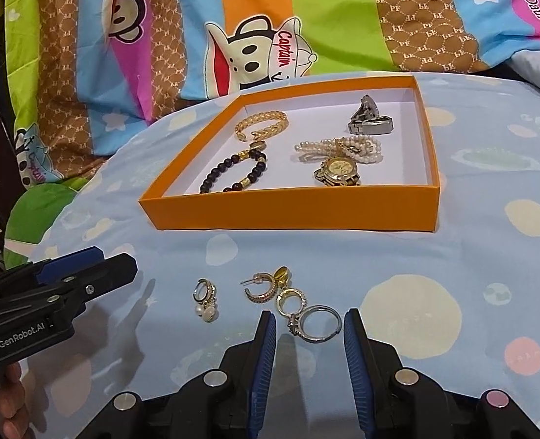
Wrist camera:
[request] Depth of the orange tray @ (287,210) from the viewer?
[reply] about 7.0 inches
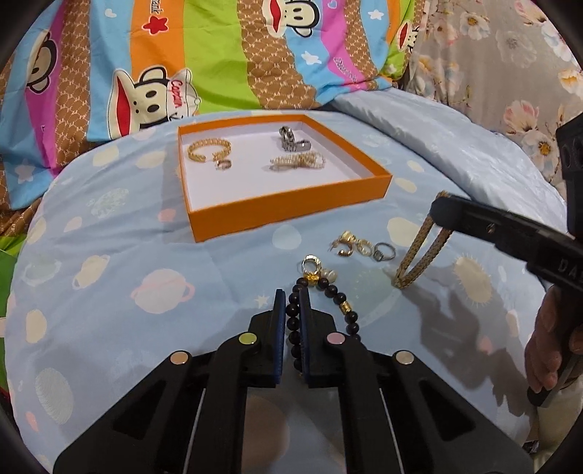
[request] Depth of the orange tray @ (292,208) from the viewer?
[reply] about 7.4 inches
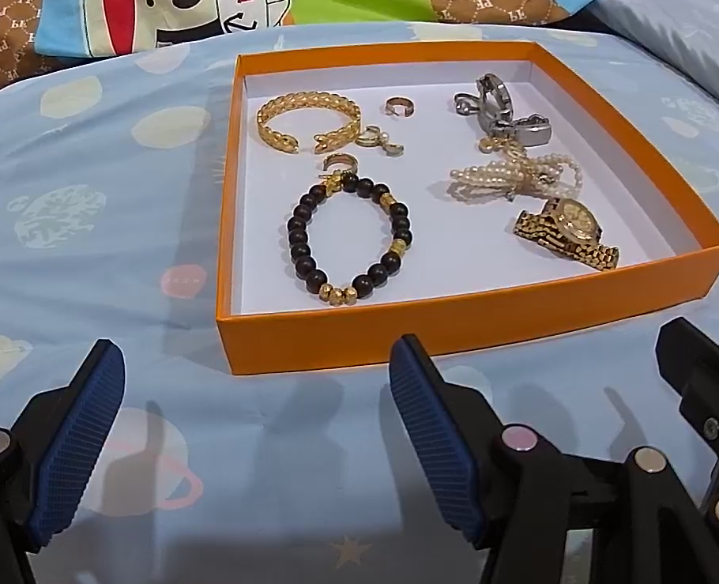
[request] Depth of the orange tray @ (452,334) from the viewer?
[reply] about 6.2 inches
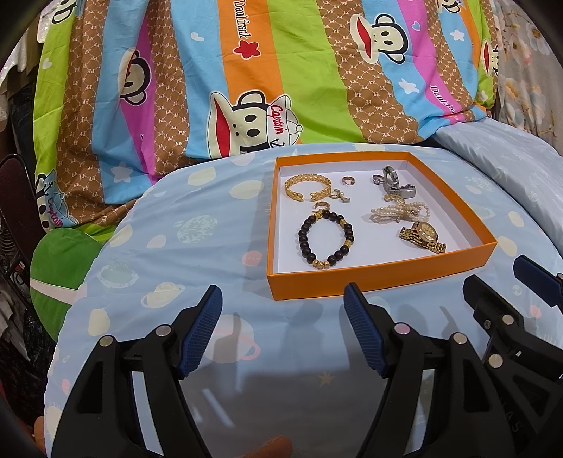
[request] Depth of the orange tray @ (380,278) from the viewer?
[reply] about 5.5 inches
